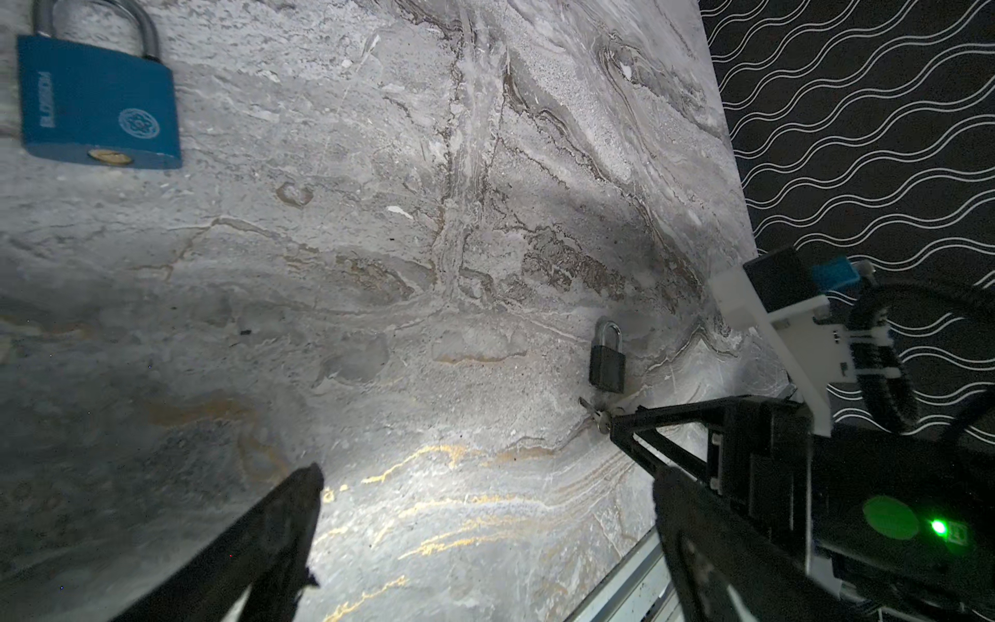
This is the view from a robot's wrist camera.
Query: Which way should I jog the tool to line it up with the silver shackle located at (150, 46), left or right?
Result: left
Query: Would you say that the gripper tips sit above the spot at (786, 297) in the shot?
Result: no
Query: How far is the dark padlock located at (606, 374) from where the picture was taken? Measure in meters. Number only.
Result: 0.259
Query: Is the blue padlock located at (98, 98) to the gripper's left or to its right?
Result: left
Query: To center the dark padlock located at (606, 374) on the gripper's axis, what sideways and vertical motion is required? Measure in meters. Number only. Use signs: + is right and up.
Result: [+0.090, -0.080]
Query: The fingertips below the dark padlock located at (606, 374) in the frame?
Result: yes
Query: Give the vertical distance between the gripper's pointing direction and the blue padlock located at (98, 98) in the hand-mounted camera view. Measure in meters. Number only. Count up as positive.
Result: +0.089
